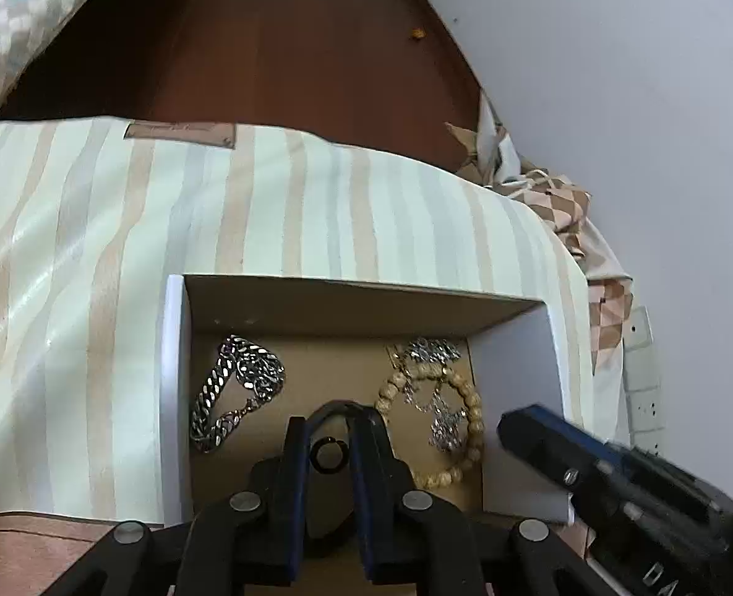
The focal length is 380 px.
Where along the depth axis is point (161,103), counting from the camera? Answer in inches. Approximately 28.6 inches
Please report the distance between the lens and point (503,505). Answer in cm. Approximately 19.4 centimetres
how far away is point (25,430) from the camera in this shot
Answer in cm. Approximately 11.2 centimetres
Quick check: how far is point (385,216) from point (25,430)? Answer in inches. Approximately 9.7 inches
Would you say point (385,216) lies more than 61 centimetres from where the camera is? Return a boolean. False
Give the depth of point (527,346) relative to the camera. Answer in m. Approximately 0.196 metres
